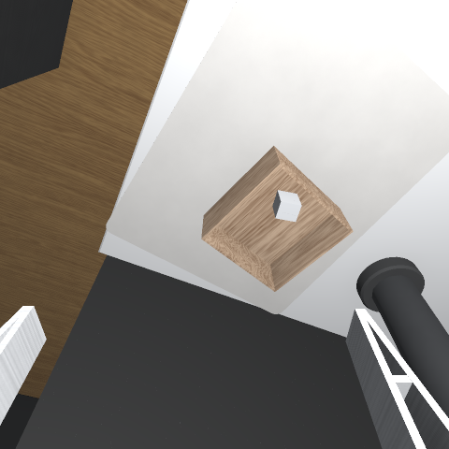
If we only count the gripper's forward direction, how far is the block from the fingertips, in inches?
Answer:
10.5 inches
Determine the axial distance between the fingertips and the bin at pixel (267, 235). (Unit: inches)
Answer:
11.7 inches
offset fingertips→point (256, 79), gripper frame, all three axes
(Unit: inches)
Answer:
right: 1.6 inches, then up: 1.3 inches, then forward: 11.7 inches
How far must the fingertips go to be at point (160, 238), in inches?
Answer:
13.7 inches
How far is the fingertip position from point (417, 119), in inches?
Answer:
14.6 inches
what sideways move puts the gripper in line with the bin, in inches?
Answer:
right: 2.4 inches
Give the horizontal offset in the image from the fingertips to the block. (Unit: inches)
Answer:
right: 3.0 inches
